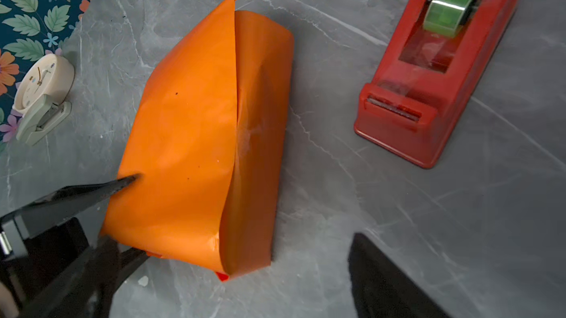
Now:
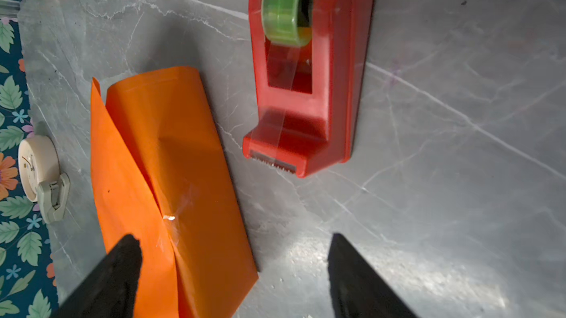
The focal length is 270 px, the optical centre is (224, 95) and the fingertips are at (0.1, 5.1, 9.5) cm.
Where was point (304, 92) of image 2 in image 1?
[440, 71]
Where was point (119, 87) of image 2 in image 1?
[244, 13]
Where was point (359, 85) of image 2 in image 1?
[464, 107]
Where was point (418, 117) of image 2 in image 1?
[512, 152]
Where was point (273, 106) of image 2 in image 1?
[396, 79]
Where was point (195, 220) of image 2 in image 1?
[258, 154]
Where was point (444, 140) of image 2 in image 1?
[536, 178]
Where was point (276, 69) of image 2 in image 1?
[406, 57]
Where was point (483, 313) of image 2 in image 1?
out of view
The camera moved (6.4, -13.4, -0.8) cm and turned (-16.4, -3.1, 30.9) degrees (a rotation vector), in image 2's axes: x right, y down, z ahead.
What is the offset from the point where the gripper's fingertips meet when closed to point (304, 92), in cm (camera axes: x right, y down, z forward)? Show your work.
Same point in image 1: (440, 71)
Lens distortion: small
Corrected for the turn = (440, 71) rotated by (16.4, 3.1, -30.9) degrees = (423, -149)
Shift in y = -149 - 92 = -241 px
Pixels from centre = -149 - 95 = -244 px
Depth = (focal length * move down - pixels from centre * move ahead) / shift = (270 * (-13.4) - (-244) * (-0.8)) / (-241) = (-3618 - 195.2) / (-241) = -3813.2 / (-241) = 15.8 cm
Right of the camera = (x - centre x) * depth / focal length = (304 - 224) * 15.8 / 270 = 4.7 cm
Down from the camera = (y - centre y) * depth / focal length = (92 - 95) * 15.8 / 270 = -0.2 cm
From the fingertips = (right, down, depth) - fingertips = (4.7, -0.2, 15.8) - (0.1, 5.1, 9.5) = (4.6, -5.3, 6.3) cm
Between the fingers? no
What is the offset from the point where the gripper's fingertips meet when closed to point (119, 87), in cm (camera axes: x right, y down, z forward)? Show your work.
Same point in image 1: (244, 13)
Lens distortion: small
Corrected for the turn = (244, 13) rotated by (16.4, 3.1, -30.9) degrees = (188, -81)
Shift in y = -81 - 87 = -168 px
Pixels from centre = -81 - 95 = -176 px
Depth = (focal length * move down - pixels from centre * move ahead) / shift = (270 * (-13.4) - (-176) * (-0.8)) / (-168) = (-3618 - 140.8) / (-168) = -3758.8 / (-168) = 22.4 cm
Right of the camera = (x - centre x) * depth / focal length = (119 - 224) * 22.4 / 270 = -8.7 cm
Down from the camera = (y - centre y) * depth / focal length = (87 - 95) * 22.4 / 270 = -0.7 cm
From the fingertips = (right, down, depth) - fingertips = (-8.7, -0.7, 22.4) - (0.1, 5.1, 9.5) = (-8.8, -5.8, 12.9) cm
Between the fingers? no
